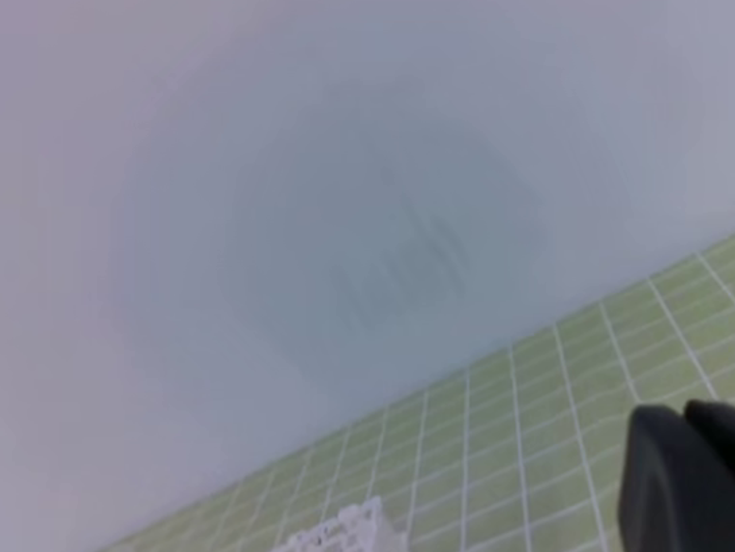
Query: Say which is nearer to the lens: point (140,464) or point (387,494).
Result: I'd say point (387,494).
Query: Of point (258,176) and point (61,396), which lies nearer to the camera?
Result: Point (258,176), by the look of it.
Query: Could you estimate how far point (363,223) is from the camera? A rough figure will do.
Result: 78 cm or so.
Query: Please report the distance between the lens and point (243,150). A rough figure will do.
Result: Roughly 77 cm from the viewpoint.
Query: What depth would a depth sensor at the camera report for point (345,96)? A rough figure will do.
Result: It's 73 cm away.
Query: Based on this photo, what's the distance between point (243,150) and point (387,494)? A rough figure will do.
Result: Looks like 34 cm.
